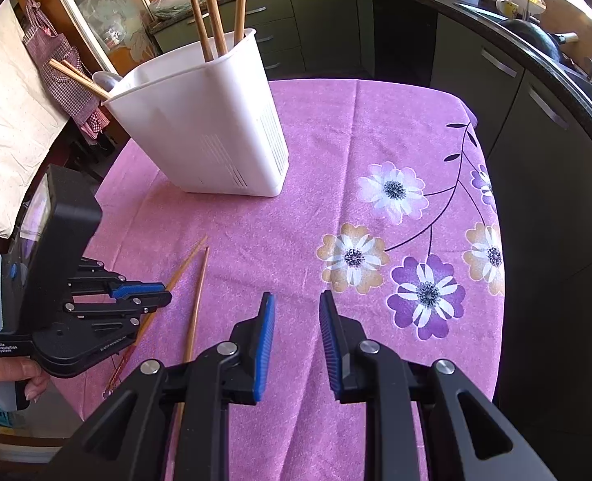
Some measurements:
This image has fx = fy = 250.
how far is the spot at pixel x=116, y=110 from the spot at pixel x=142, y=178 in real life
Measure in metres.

0.189 metres

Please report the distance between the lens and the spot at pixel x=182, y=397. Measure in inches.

2.4 inches

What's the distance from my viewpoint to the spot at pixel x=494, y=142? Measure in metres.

0.491 metres

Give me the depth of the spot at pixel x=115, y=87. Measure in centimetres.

15.7 centimetres

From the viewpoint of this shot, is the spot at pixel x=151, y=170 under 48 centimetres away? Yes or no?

yes

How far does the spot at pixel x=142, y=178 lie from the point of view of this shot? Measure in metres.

0.323 metres

